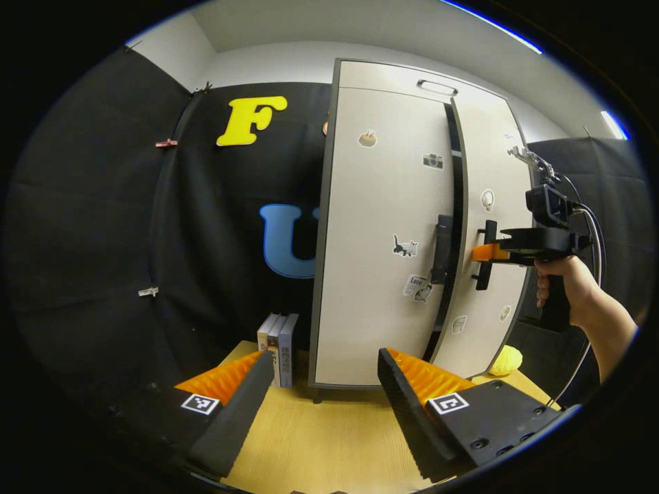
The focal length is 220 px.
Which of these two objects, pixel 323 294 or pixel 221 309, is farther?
pixel 221 309

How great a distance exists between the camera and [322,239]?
1.379 feet

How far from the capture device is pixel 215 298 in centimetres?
83.1

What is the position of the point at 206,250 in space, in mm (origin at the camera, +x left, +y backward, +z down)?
(502, -796, 13)

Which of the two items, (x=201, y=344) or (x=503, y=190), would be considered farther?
(x=201, y=344)

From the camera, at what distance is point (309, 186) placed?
2.668 feet

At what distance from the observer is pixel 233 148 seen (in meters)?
0.777

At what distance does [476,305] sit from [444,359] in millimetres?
158

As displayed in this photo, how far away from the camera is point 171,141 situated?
664mm

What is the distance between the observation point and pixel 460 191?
1.288 ft

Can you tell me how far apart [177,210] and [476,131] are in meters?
1.059

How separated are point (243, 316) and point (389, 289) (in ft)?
2.286

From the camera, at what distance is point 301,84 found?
2.526 ft

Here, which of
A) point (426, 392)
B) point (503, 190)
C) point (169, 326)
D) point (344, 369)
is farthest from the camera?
point (169, 326)

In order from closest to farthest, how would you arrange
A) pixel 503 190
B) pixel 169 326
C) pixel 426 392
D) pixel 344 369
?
pixel 426 392 < pixel 503 190 < pixel 344 369 < pixel 169 326

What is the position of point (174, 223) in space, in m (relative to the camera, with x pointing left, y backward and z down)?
(0.650, -0.755, -0.116)

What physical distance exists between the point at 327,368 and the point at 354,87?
2.515 feet

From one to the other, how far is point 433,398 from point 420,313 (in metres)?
0.394

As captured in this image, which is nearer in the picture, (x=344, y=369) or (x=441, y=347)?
(x=441, y=347)

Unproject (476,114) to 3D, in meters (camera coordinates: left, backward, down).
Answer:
(-0.350, -0.338, -0.356)

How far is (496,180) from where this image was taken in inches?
13.76

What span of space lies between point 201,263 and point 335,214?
2.250ft

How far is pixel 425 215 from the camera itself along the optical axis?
0.407 meters
